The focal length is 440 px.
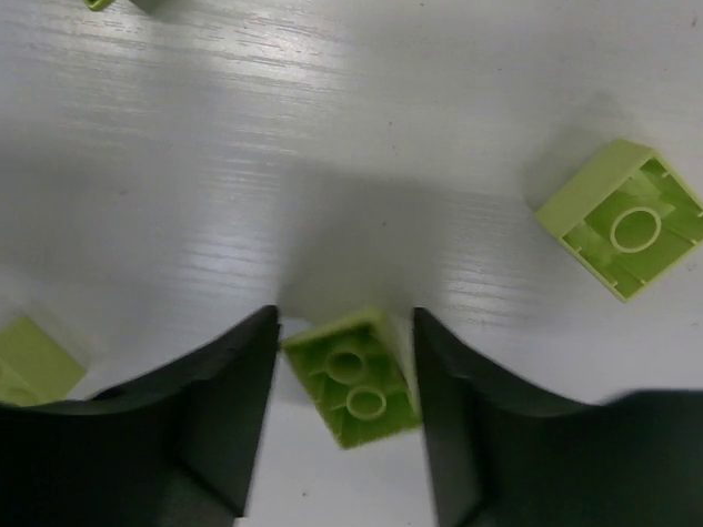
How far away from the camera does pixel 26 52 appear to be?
123 mm

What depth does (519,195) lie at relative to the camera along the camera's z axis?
13.2cm

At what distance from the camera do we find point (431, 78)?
12.0 cm

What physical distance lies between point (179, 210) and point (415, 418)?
10.3 centimetres

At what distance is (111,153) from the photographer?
134mm

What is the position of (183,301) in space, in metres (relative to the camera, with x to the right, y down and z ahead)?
(-0.059, 0.013, 0.154)

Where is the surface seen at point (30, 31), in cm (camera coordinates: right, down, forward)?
(-8.9, -6.4, 12.1)

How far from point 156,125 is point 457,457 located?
120mm

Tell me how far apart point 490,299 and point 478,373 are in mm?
65

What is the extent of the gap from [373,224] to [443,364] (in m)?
0.059

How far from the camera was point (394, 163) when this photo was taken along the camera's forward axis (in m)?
0.130

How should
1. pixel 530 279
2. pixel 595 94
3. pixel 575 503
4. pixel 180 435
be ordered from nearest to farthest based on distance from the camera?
pixel 575 503 < pixel 180 435 < pixel 595 94 < pixel 530 279

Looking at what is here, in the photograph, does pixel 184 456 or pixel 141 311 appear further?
pixel 141 311

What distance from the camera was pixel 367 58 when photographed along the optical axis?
0.119 m

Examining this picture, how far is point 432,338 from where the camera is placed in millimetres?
109

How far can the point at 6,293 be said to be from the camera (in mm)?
157

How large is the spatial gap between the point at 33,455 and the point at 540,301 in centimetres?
14.1

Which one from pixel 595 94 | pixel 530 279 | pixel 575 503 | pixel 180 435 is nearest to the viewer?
pixel 575 503

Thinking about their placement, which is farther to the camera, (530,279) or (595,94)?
(530,279)

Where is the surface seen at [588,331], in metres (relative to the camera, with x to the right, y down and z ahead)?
(0.083, 0.024, 0.151)

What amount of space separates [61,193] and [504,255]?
0.473ft

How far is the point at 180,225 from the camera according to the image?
143 millimetres
